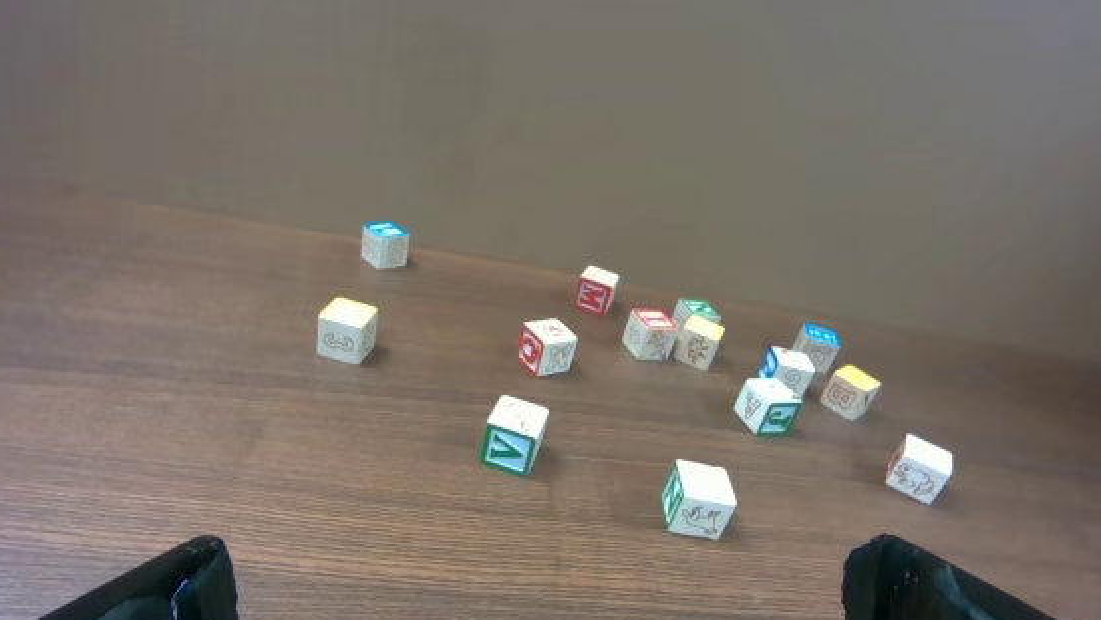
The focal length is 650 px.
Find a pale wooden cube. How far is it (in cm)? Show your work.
Pixel: (698, 497)
Opposite edges: (662, 492), (734, 507)
Size in pixels = √((734 - 662)² + (507 - 492)²) = 74 px
Physical size ≈ 4.0 cm
Depth = focal length × physical size / size in pixels = 650 × 4.0 / 74 = 35.1 cm
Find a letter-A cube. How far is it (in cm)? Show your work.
Pixel: (517, 418)
Opposite edges: (502, 470), (523, 401)
Size in pixels = √((523 - 502)² + (470 - 401)²) = 72 px
Physical size ≈ 4.1 cm
Depth = focal length × physical size / size in pixels = 650 × 4.1 / 72 = 37.0 cm
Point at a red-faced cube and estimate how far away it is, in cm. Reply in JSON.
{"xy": [597, 287], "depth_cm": 55.9}
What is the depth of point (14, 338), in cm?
37.5
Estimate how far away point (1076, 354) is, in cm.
74.8
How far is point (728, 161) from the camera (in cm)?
59.8
